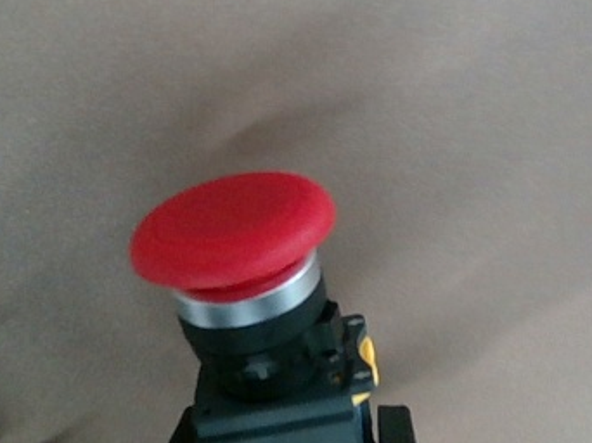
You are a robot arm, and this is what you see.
<question>Before I do anything, I need to know how wide the red button at x=229, y=237 is.</question>
<answer>1.6 inches.</answer>
<question>the depth at the red button at x=229, y=237?</question>
<answer>4.9 inches.</answer>
